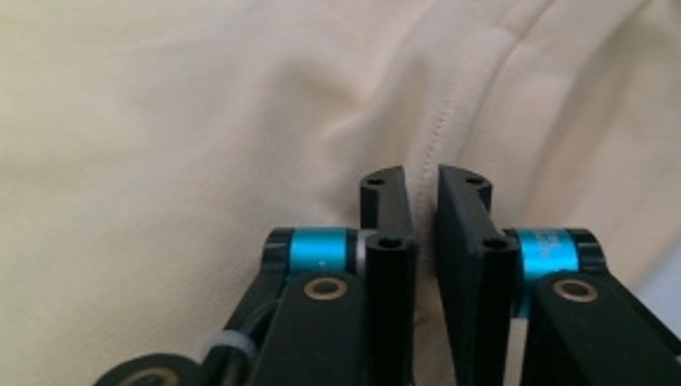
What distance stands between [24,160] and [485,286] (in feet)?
0.387

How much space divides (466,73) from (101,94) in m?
0.103

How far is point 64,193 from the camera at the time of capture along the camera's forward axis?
0.125 m

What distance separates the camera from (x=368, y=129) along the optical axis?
0.411 ft

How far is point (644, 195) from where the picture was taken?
0.379 ft

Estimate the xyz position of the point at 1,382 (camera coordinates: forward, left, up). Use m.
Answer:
(0.097, 0.062, -0.035)

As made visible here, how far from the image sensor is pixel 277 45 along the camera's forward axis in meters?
0.148

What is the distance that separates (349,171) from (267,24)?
0.064 metres

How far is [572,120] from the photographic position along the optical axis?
0.427 feet

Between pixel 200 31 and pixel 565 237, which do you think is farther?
pixel 200 31

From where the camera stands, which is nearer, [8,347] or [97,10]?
[8,347]

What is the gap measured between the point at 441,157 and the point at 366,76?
0.131ft

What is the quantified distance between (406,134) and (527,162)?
0.098ft

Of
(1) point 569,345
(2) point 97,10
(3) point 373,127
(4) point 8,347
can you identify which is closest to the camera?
(1) point 569,345

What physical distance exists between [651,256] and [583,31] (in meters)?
0.074

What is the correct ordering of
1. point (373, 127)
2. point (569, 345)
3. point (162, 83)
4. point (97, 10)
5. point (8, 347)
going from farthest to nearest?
point (97, 10)
point (162, 83)
point (373, 127)
point (8, 347)
point (569, 345)

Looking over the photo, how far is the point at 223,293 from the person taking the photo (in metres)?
0.104

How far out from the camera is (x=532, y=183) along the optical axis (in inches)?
4.62

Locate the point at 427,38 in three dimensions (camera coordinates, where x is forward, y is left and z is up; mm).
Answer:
(144, -25, 44)

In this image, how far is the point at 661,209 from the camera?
112 millimetres

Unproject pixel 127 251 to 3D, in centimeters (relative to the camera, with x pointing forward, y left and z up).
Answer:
(10.8, 4.4, -1.2)

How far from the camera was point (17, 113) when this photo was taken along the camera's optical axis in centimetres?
14.6
